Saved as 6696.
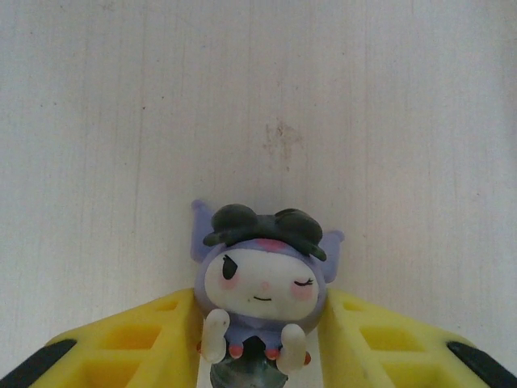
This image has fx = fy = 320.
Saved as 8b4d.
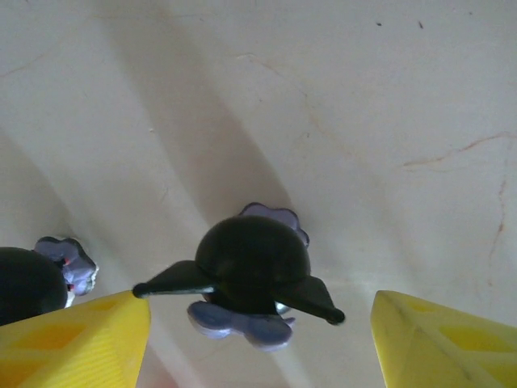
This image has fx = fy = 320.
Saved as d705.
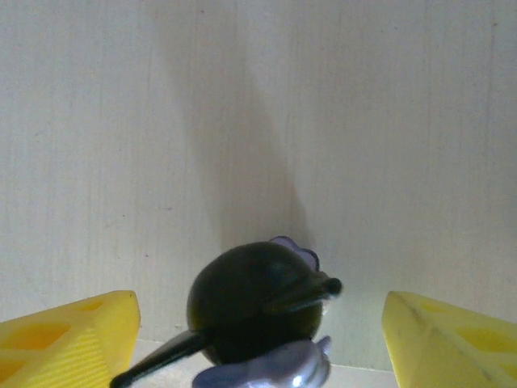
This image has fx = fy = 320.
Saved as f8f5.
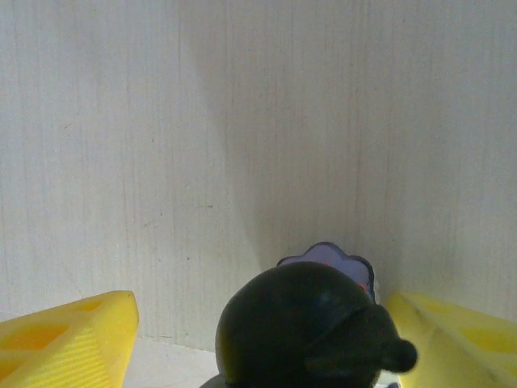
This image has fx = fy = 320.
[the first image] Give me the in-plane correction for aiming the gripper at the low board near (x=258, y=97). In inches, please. Left 0.0 inches, up 2.1 inches
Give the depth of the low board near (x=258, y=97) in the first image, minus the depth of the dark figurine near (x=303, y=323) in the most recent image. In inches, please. 1.9 inches
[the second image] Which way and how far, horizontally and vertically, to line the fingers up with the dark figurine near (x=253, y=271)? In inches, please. Left 0.1 inches, up 0.5 inches
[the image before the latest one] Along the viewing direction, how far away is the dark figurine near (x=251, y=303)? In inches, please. Approximately 2.9 inches
